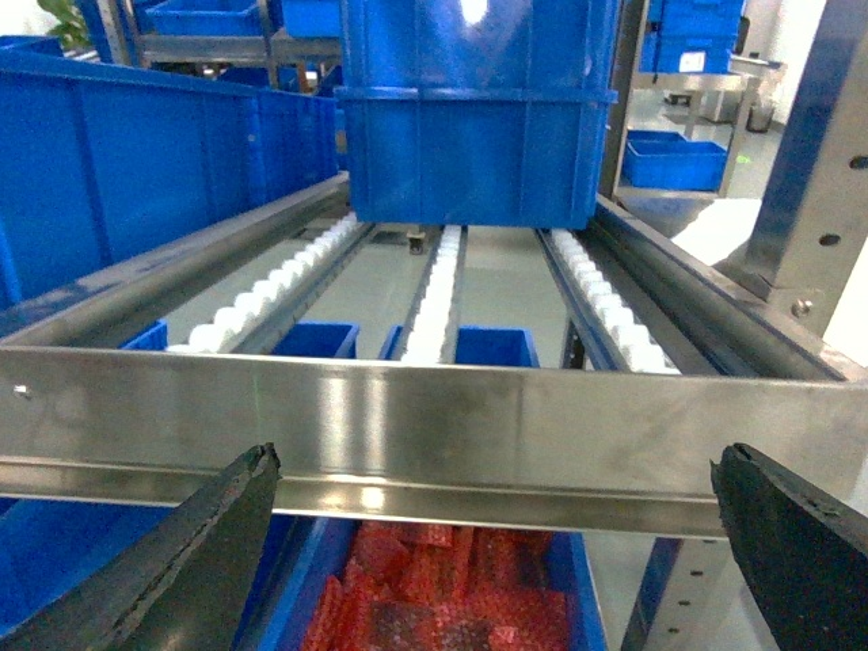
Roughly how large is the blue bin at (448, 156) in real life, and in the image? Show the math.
Actual size ≈ 32.3 cm
Opposite edges: (349, 155), (600, 160)
Apparent size = √((600 - 349)² + (160 - 155)²) = 251 px
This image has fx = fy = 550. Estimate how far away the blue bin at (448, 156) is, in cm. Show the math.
Depth = focal length · actual size / apparent size = 550 · 32.3 / 251 = 70.8 cm
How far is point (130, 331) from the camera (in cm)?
37.6
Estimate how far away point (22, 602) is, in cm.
72.7
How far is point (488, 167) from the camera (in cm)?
70.2
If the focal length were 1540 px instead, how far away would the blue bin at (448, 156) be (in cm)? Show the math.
Depth = focal length · actual size / apparent size = 1540 · 32.3 / 251 = 198.2 cm
